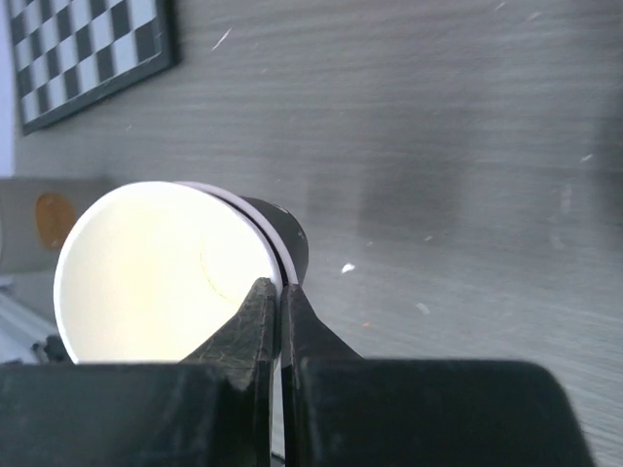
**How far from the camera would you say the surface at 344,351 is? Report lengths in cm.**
8.4 centimeters.

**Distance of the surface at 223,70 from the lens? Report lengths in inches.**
15.3 inches.

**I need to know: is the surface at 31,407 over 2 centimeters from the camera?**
Yep.

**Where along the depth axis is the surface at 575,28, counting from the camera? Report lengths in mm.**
248 millimeters.

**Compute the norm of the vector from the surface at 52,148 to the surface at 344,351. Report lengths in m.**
0.617 meters.

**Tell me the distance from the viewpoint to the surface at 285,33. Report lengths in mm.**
350 millimeters.

